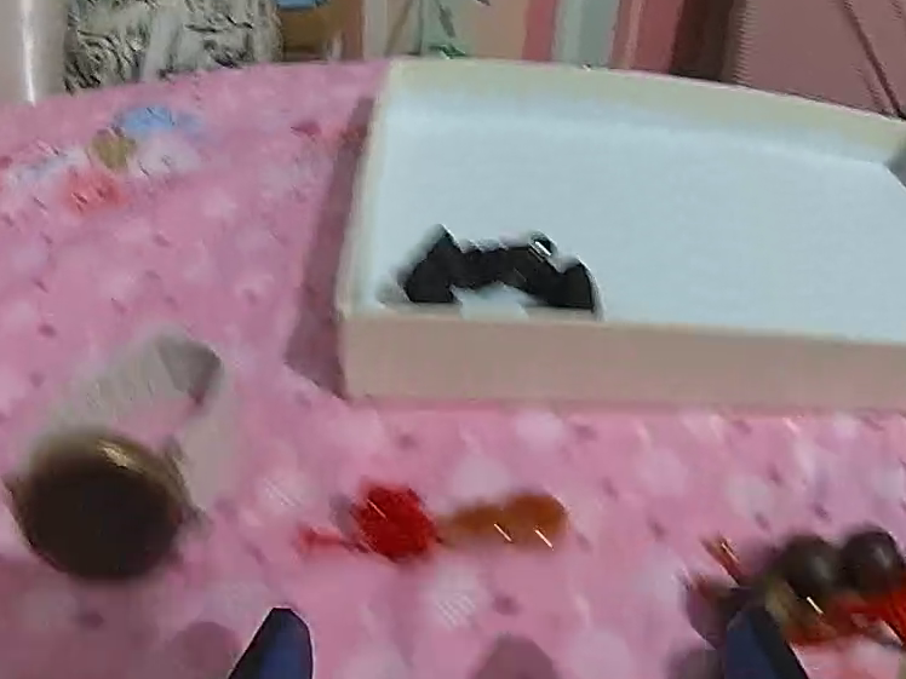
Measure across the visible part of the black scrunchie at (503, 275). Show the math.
Actual span: about 6.4 cm
Opposite edges: (406, 266), (590, 274)
Apparent span = sqrt((590 - 406)^2 + (274 - 266)^2) = 184 px
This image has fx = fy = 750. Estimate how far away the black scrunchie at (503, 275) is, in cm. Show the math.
Depth = focal length * actual span / apparent span = 750 * 6.4 / 184 = 26.1 cm
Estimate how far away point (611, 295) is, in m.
0.274
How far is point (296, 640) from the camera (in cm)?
10.8
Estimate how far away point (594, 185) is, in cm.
34.3
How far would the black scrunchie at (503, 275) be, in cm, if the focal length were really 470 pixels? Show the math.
Depth = focal length * actual span / apparent span = 470 * 6.4 / 184 = 16.3 cm
